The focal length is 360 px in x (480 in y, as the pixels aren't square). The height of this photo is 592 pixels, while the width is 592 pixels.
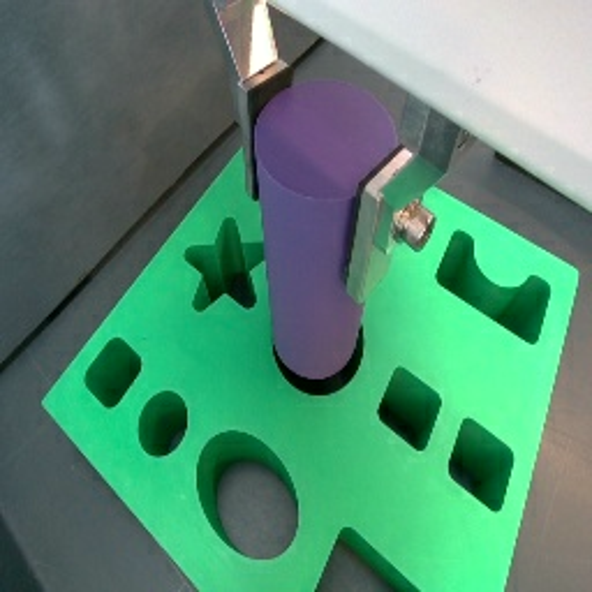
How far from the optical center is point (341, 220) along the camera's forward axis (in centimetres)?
12.6

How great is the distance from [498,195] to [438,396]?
190mm

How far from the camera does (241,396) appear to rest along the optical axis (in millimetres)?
196

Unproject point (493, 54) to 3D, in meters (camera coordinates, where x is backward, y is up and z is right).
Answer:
(-0.062, 0.032, 0.035)

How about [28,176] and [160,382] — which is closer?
[160,382]

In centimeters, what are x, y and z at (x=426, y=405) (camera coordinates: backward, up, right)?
(-20.7, -4.6, 7.9)

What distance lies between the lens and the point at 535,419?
0.186 meters

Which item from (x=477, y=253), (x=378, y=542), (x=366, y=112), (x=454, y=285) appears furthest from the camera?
(x=454, y=285)

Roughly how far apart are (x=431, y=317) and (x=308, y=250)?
10.9 centimetres

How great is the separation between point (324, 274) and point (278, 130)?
45mm

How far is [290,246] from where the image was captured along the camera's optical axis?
0.453 ft

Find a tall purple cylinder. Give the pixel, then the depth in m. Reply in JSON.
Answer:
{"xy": [313, 234], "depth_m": 0.130}

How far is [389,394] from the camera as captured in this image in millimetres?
226

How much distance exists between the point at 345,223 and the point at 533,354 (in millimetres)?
144

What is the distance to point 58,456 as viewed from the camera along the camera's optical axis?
234 mm

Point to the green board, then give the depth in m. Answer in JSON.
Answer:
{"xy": [165, 327], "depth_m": 0.214}

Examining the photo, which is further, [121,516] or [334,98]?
[121,516]

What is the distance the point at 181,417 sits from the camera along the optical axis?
22.8 centimetres

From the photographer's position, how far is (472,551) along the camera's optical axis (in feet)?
0.537
